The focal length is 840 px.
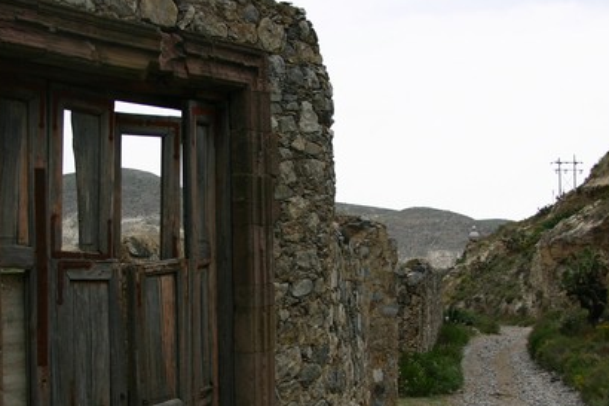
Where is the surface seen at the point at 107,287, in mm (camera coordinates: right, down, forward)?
(-1311, 563, 5457)

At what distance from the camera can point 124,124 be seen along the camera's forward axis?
5764 mm

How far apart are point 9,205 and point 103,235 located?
74 cm

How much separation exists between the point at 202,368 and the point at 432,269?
50.4ft

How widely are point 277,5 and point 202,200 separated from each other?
66.6 inches

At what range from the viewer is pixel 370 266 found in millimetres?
10814

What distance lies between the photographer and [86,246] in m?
5.45

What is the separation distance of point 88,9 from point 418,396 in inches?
406

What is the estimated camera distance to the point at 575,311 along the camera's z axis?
2252cm

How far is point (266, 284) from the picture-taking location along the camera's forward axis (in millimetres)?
6452

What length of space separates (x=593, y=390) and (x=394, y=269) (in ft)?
11.5

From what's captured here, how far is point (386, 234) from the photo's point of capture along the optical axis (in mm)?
12692

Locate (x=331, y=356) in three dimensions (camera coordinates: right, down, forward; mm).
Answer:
(239, 1357, 7397)

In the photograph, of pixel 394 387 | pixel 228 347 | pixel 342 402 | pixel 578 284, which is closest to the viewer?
pixel 228 347

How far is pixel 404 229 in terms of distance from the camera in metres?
66.6

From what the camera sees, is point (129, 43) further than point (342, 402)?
No

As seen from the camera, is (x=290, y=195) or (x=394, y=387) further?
(x=394, y=387)

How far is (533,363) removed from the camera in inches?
733

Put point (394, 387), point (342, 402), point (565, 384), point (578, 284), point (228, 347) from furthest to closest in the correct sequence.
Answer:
point (578, 284) → point (565, 384) → point (394, 387) → point (342, 402) → point (228, 347)

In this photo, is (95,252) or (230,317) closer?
(95,252)

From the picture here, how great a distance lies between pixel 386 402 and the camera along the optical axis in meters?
10.7

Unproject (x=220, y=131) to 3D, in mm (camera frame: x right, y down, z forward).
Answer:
(-655, -551, 6488)

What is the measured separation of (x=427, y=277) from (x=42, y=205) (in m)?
14.6
